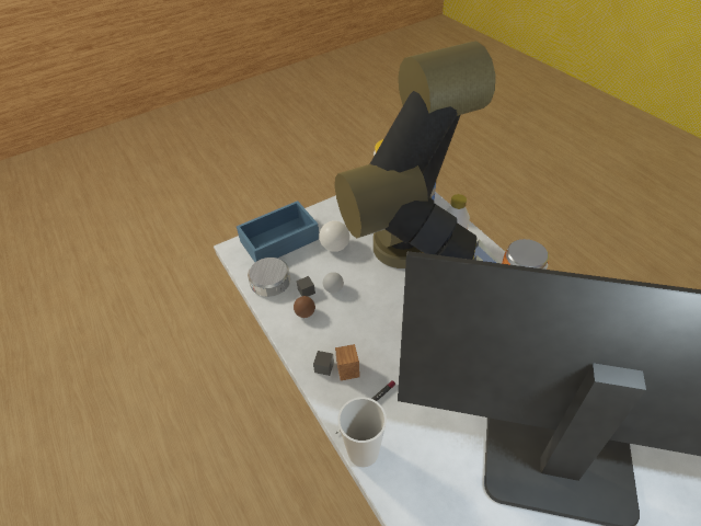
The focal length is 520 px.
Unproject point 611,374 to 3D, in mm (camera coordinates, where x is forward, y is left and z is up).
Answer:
(608, -303, -129)

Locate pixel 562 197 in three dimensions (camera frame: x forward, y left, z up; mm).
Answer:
(2666, -1079, 332)

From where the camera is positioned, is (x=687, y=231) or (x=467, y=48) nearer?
(x=467, y=48)

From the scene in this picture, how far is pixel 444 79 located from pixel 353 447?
535mm

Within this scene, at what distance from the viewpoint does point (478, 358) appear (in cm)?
66.5

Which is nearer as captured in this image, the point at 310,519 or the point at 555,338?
the point at 555,338

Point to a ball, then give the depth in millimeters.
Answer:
(303, 307), 1000 millimeters

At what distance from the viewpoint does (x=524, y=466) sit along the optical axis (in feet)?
2.648

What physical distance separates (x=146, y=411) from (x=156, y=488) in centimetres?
29.8

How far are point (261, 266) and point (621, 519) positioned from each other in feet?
2.470

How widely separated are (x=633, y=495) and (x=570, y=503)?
0.096 m

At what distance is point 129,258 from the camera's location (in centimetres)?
247.9

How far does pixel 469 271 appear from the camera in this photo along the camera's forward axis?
55.5 centimetres

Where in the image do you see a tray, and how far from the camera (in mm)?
(276, 229), 1204 mm

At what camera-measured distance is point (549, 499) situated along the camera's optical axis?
2.535 ft

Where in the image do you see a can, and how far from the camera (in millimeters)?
(268, 276), 1061 millimeters

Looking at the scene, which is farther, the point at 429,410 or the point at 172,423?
the point at 172,423

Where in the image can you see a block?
[347,362]

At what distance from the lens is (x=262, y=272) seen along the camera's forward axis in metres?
1.070

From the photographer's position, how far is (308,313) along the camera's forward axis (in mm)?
1006

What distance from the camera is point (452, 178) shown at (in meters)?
2.807
